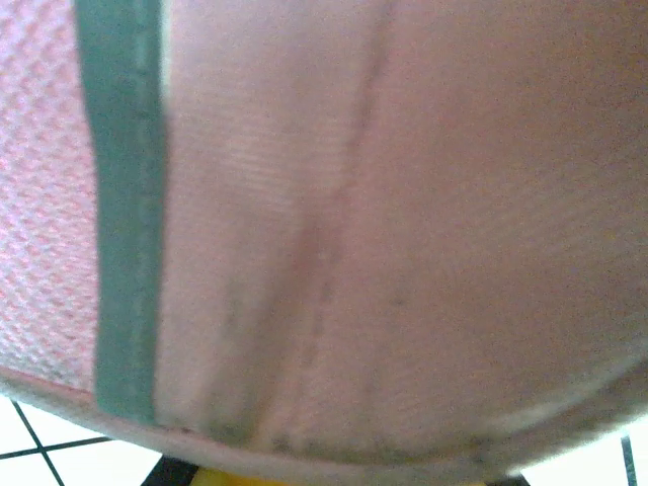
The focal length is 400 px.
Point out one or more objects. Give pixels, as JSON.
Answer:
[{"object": "grey reflective strip", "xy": [122, 204]}]

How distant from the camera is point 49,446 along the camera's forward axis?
229 mm

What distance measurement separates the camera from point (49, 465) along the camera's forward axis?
234 mm

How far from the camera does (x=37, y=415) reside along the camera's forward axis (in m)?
0.224

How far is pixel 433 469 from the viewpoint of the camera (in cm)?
5.8
